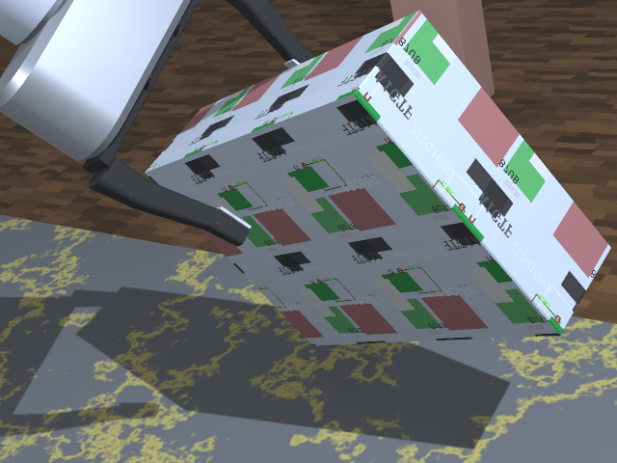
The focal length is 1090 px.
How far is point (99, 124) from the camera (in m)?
0.52
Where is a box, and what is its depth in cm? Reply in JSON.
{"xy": [388, 198], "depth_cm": 53.5}
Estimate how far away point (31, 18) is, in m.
0.51
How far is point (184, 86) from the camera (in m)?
3.51
